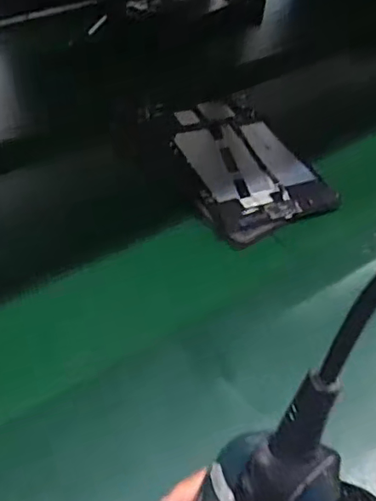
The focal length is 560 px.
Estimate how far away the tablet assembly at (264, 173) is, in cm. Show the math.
Endpoints: (173, 111), (288, 223)
Real size: about 19.1 cm
Apparent size = sqrt((288 - 173)^2 + (223 - 111)^2) = 161 px
Distance = focal length * real size / apparent size = 560 * 19.1 / 161 = 66.4 cm
